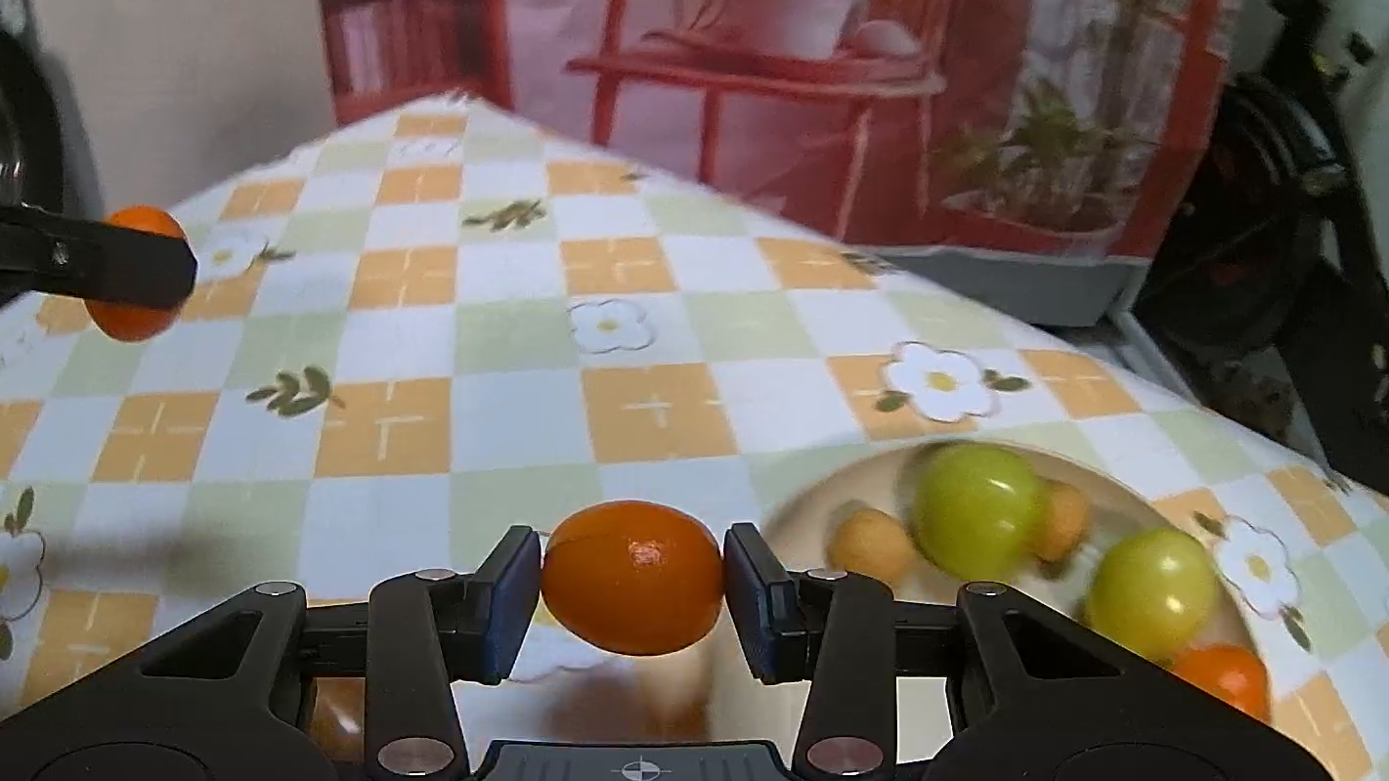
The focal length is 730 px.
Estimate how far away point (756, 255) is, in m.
0.392
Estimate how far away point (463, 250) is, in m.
0.385
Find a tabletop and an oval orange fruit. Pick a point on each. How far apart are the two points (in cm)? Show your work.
Tabletop: pixel (471, 412), depth ~ 29.0 cm
Oval orange fruit: pixel (632, 588), depth ~ 13.3 cm
Offset across the image ~ 7.0 cm
Depth offset = 29.0 - 13.3 = 15.7 cm
Straight-line distance = sqrt(offset across the image**2 + depth offset**2) = sqrt(7.0**2 + 15.7**2) = 17.2 cm
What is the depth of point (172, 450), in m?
0.265
